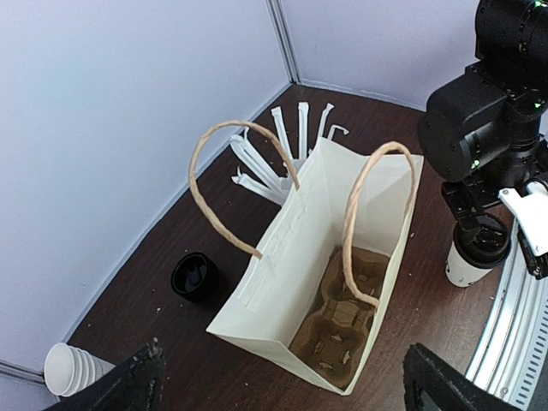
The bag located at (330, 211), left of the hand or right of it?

right

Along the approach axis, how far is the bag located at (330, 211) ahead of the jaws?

approximately 28.4 cm

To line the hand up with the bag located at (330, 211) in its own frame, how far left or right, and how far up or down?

right: 6.1 cm; down: 6.7 cm

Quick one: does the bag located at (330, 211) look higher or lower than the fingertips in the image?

higher

